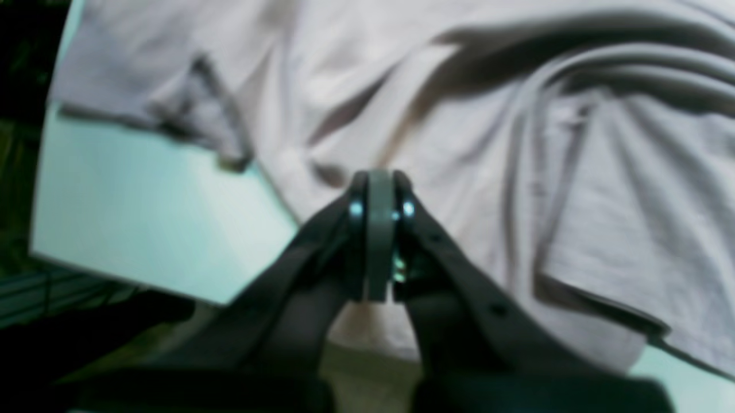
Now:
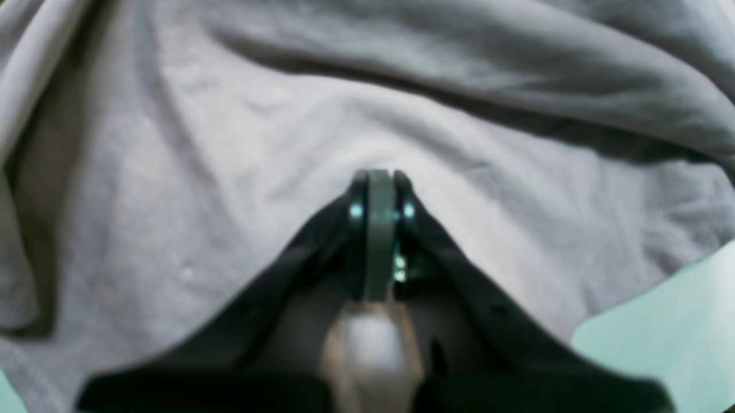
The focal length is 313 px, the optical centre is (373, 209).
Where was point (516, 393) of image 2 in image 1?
on the gripper
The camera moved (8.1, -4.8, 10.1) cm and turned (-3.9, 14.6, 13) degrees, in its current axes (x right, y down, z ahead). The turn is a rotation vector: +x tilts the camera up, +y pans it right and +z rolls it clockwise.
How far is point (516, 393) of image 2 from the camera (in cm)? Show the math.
Match in image 1: it moves with the camera, so can't triangulate
Estimated depth ≈ 4.0 cm
